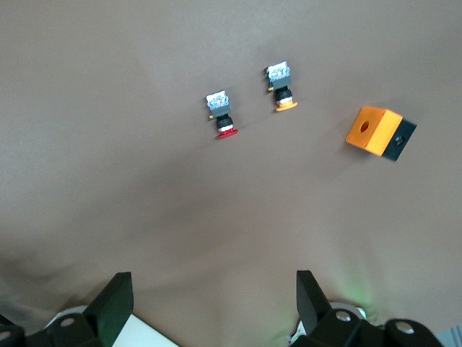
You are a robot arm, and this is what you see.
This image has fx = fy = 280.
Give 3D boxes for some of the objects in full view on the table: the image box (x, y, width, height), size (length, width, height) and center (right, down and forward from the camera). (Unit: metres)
1. orange and black box: [346, 106, 71, 55]; [0.074, 0.070, 0.075]; [0.262, -0.074, 0.499] m

